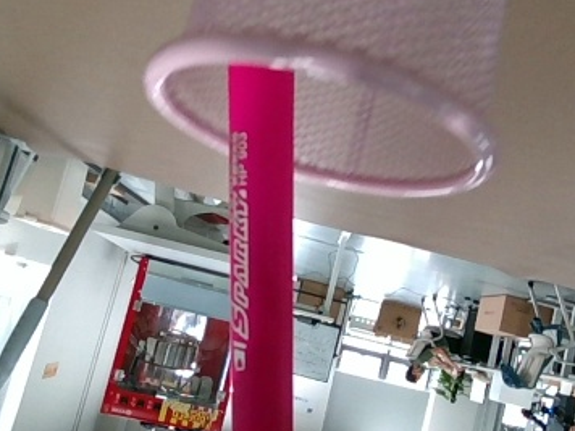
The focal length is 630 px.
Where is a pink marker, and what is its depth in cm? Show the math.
Pixel: (260, 328)
Edge pixels: (230, 328), (293, 328)
Apparent size = 293 - 230 = 63 px
Actual size ≈ 1.4 cm
Depth = focal length * actual size / apparent size = 630 * 1.4 / 63 = 14.0 cm
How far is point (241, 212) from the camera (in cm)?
12.9
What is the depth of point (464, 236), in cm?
66.7
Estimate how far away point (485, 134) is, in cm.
13.0
